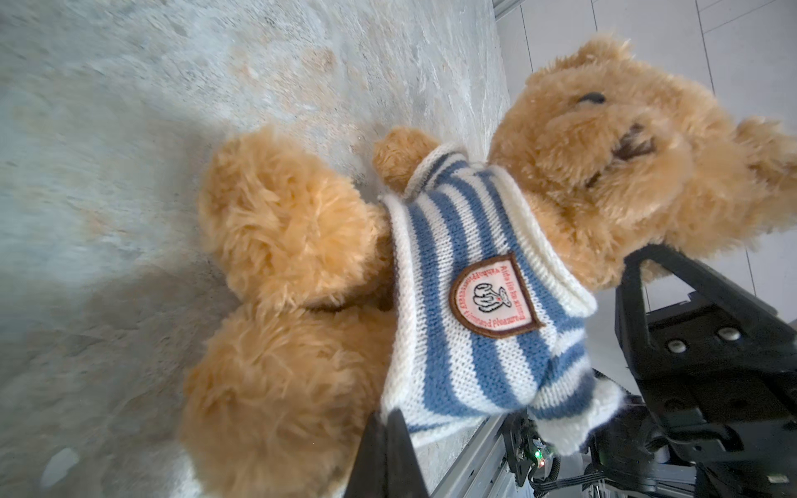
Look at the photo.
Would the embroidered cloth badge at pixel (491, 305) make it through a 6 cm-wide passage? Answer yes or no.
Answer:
yes
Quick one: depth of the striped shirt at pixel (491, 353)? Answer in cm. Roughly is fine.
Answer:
The distance between the camera and the striped shirt at pixel (491, 353) comes out to 9 cm.
